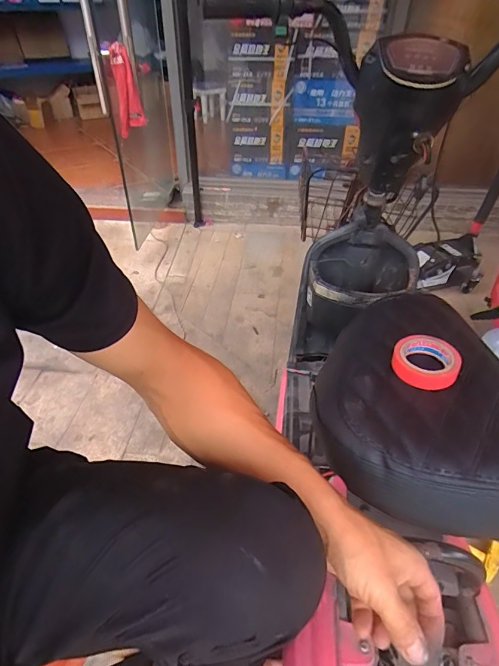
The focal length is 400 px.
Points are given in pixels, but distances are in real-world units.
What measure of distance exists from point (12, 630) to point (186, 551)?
0.218 metres

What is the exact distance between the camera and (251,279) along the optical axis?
67.88 inches

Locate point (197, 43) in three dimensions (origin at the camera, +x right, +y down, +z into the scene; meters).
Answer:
(-0.220, -1.213, 1.696)

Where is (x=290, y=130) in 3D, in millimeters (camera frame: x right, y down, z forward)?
(183, -904, 1811)

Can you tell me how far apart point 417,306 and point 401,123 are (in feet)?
1.095

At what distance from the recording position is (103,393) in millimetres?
1264

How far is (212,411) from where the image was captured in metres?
0.373

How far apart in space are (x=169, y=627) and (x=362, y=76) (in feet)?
2.227

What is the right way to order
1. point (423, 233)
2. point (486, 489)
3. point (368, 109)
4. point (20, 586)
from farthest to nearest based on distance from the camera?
point (423, 233) > point (368, 109) > point (20, 586) > point (486, 489)

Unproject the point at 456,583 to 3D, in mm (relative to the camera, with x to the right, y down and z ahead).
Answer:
(215, 259, 420)

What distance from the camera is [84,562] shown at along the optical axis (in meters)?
0.303

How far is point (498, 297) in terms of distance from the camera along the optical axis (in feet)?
5.353

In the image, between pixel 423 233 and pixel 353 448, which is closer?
pixel 353 448

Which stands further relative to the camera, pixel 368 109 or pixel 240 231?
pixel 240 231

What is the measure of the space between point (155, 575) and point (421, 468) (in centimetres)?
20.4

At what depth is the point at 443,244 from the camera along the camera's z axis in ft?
5.674

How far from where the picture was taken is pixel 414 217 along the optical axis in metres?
0.902

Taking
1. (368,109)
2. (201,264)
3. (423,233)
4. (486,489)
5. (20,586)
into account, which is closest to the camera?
(486,489)

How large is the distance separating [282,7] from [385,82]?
0.175 metres

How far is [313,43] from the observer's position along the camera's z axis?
4.796 ft

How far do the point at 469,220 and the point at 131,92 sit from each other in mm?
1660

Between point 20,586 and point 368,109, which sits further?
point 368,109

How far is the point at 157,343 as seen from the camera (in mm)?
358
